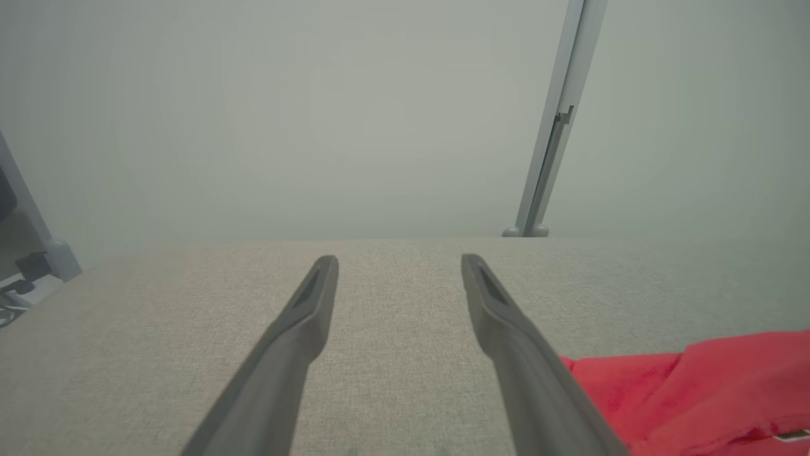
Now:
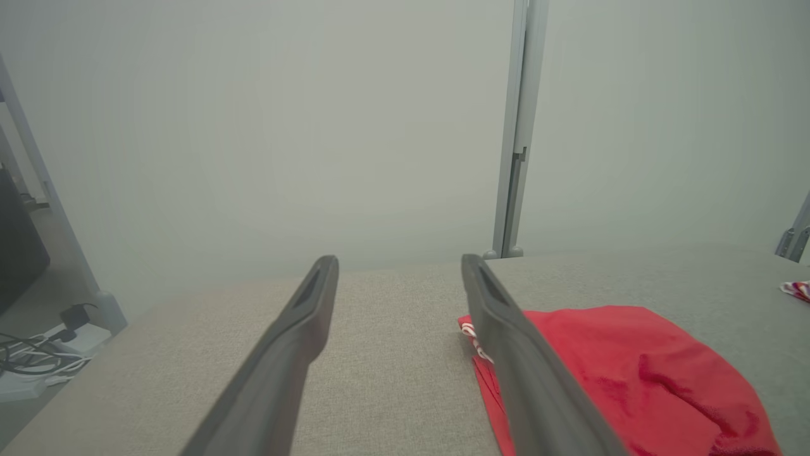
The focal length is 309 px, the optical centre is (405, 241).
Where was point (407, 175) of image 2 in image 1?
[428, 126]
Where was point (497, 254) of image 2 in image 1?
[520, 232]
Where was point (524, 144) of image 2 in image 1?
[571, 103]
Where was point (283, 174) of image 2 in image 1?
[276, 110]
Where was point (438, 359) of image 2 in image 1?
[490, 379]
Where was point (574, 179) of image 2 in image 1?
[620, 151]
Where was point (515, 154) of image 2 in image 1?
[558, 115]
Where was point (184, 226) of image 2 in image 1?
[151, 167]
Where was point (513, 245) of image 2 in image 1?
[539, 222]
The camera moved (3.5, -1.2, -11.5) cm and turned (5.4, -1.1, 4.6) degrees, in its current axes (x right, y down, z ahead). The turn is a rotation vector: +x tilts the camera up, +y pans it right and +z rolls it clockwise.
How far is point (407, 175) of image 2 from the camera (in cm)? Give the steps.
In image 1: (428, 126)
Lens distortion: small
Corrected for the turn = (428, 126) rotated by (-5.4, 1.1, -4.6) degrees = (425, 156)
Disparity in y = 156 − 175 = -19 px
Pixels from centre = 156 − 241 = -85 px
Depth = (focal length × move down − pixels from centre × move ahead) / disparity = (309 × (-1.2) − (-85) × (-11.5)) / (-19) = (-370.8 − 977.5) / (-19) = -1348.3 / (-19) = 71.0 cm
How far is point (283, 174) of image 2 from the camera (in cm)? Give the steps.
In image 1: (276, 110)
Lens distortion: small
Corrected for the turn = (276, 110) rotated by (-5.4, 1.1, -4.6) degrees = (278, 154)
Disparity in y = 154 − 174 = -20 px
Pixels from centre = 154 − 241 = -87 px
Depth = (focal length × move down − pixels from centre × move ahead) / disparity = (309 × (-1.2) − (-87) × (-11.5)) / (-20) = (-370.8 − 1000.5) / (-20) = -1371.3 / (-20) = 68.6 cm
